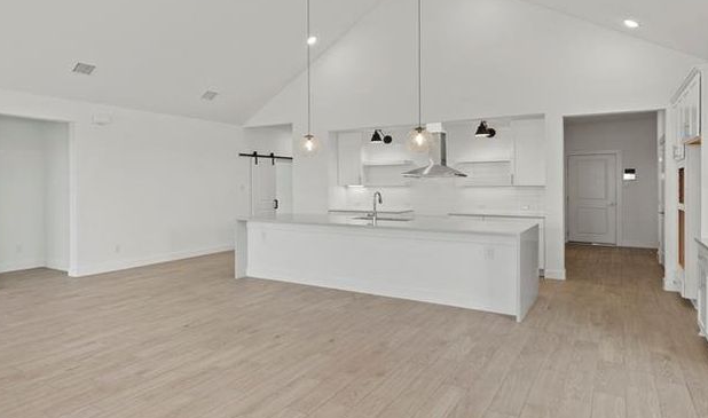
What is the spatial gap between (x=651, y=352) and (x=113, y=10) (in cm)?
614

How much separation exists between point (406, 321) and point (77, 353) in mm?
2916

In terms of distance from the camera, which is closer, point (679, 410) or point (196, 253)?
point (679, 410)

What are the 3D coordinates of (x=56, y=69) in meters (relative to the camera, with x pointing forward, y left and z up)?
(5.61, 3.80, 1.78)

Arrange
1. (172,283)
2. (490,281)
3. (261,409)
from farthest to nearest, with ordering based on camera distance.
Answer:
1. (172,283)
2. (490,281)
3. (261,409)

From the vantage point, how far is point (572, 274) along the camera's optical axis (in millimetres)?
7467

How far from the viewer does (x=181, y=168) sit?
27.4ft

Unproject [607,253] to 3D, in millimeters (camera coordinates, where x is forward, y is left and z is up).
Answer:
(9389, -4501, -777)

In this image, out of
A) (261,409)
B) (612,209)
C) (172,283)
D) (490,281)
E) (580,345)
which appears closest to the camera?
(261,409)

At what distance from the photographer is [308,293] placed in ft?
19.0

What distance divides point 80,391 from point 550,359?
337 centimetres

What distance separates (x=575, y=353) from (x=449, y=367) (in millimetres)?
1092

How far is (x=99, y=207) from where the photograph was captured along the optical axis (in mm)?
6887

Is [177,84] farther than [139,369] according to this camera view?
Yes

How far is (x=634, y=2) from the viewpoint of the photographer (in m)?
5.22

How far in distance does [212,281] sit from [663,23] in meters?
6.14

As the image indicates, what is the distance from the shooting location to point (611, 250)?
982 cm

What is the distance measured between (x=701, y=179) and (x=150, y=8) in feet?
19.3

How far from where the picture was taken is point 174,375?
10.9 ft

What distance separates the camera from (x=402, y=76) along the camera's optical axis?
7881 mm

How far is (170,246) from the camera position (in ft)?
26.8

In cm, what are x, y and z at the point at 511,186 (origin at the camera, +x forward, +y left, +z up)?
(827, -252, 40)

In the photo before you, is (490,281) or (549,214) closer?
(490,281)
